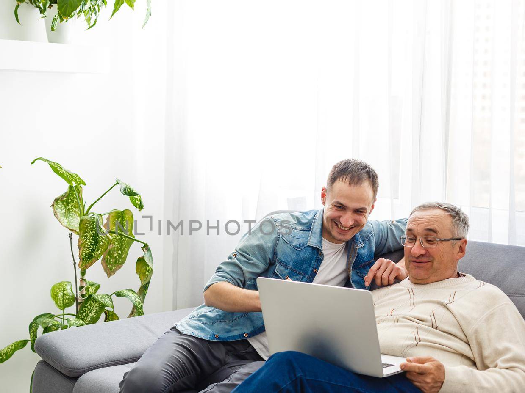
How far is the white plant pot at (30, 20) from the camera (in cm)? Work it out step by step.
Edges: (28, 4), (28, 41)
Actual span ≈ 16.4 cm
Span in the image = 41 − 4 = 37 px
Focal length ≈ 660 px
Depth = focal length × actual span ÷ span in the image = 660 × 16.4 ÷ 37 = 292.5 cm
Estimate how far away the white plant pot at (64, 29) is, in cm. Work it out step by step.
Edges: (45, 26), (85, 26)
Actual span ≈ 17.7 cm
Span in the image = 85 − 45 = 40 px
Depth = focal length × actual span ÷ span in the image = 660 × 17.7 ÷ 40 = 292.1 cm
